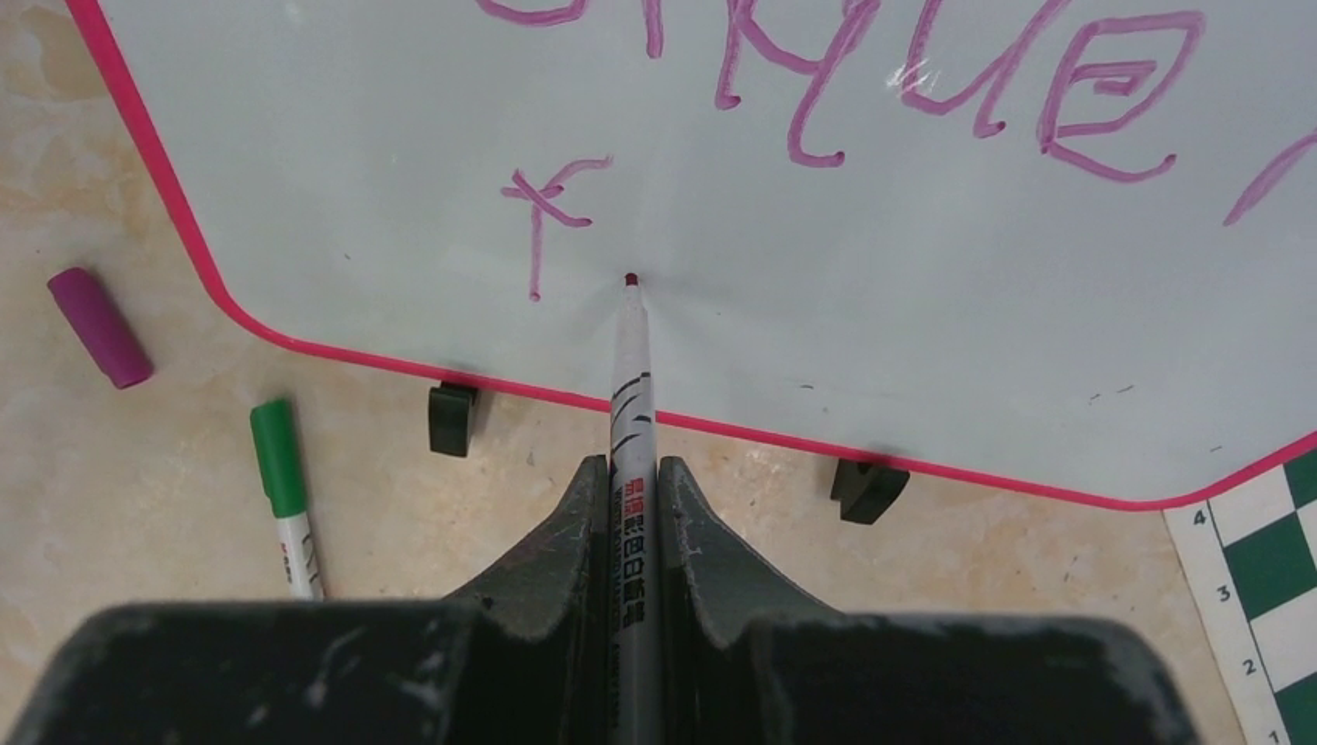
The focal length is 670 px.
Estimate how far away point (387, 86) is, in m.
0.138
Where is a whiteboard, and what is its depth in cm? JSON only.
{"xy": [976, 298], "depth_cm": 17.1}
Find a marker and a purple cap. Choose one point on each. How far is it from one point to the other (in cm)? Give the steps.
Marker: pixel (272, 415), depth ≈ 23.8 cm
Purple cap: pixel (84, 301), depth ≈ 22.7 cm
Gap across the image ≈ 7.1 cm
Depth gap = 23.8 - 22.7 = 1.1 cm
Total distance = sqrt(gap across the image^2 + depth gap^2) = sqrt(7.1^2 + 1.1^2) = 7.2 cm
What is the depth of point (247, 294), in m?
0.195
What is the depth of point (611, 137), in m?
0.143
